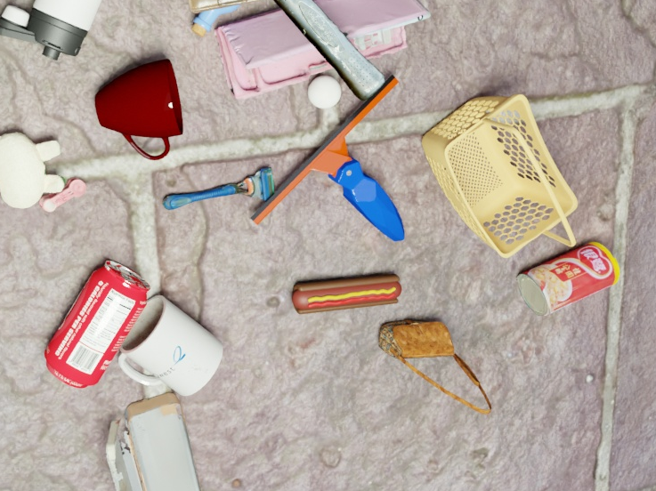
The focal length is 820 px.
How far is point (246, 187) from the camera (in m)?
0.994
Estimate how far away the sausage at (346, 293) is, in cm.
107.6
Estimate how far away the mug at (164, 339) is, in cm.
100.8
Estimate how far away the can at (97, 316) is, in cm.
97.2
